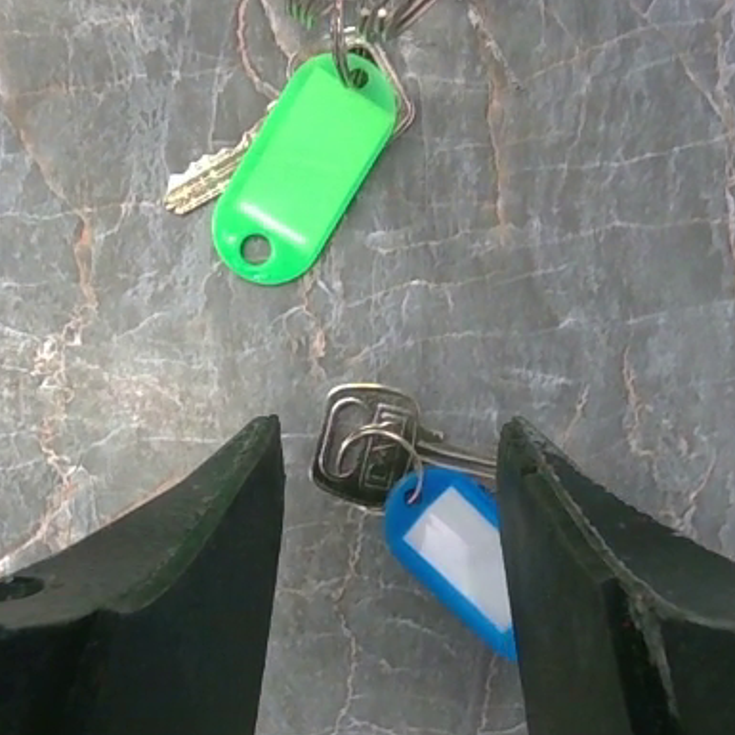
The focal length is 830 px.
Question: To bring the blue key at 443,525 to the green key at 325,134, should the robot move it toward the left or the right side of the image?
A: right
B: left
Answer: B

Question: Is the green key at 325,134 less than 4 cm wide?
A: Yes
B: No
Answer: A

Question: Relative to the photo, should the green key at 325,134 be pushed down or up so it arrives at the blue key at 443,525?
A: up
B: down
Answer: B

